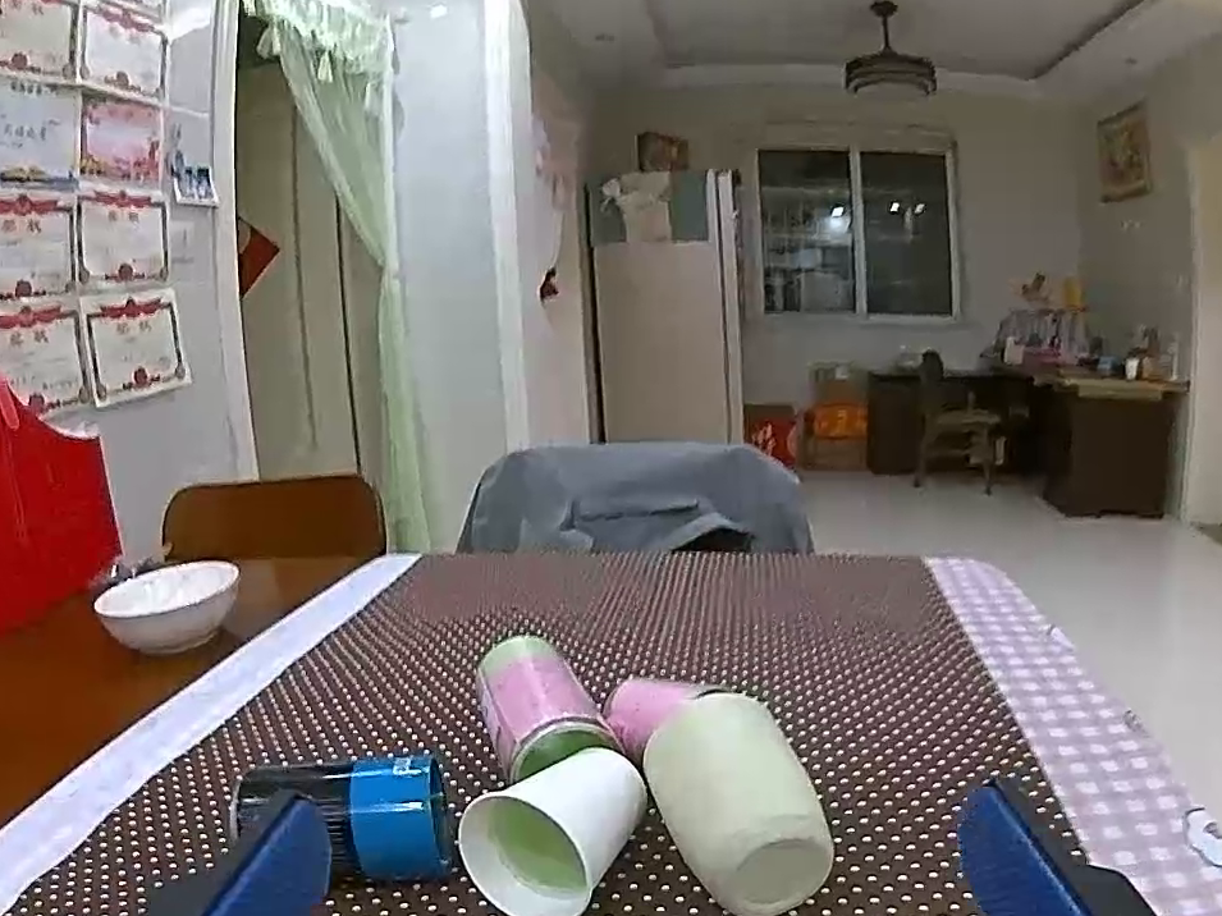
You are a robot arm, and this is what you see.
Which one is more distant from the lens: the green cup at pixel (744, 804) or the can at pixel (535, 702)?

The can, I'd say.

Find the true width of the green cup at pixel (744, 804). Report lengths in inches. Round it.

About 3 in, judging by the image.

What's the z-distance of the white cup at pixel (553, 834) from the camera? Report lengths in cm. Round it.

I'd say 37 cm.

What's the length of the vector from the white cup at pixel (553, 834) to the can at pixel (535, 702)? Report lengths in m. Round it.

Somewhere around 0.10 m.

